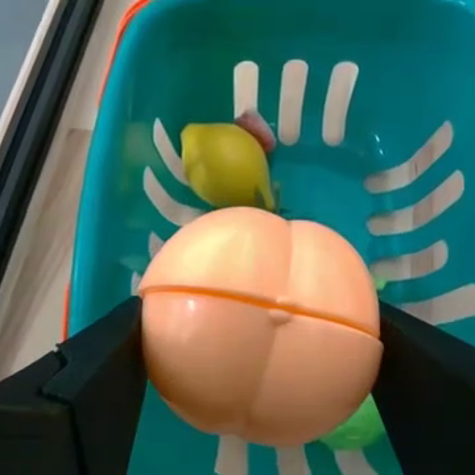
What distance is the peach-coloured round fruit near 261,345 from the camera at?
Somewhere near 8.1cm.
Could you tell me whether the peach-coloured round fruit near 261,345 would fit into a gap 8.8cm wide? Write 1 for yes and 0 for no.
1
